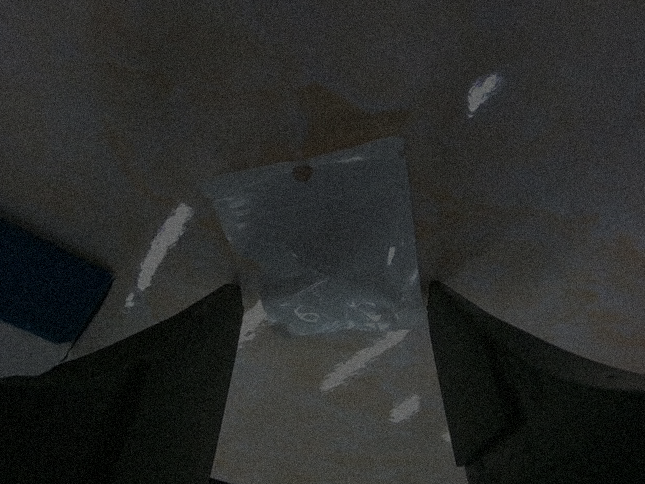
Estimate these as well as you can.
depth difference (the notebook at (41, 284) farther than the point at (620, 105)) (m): 0.026
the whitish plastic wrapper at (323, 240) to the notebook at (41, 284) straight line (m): 0.092
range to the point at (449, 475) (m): 0.253
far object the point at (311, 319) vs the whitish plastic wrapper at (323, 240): point at (311, 319)
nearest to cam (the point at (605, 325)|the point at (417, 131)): point at (417, 131)
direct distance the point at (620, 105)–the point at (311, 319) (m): 0.118
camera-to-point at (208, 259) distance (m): 0.145
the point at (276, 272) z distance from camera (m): 0.145
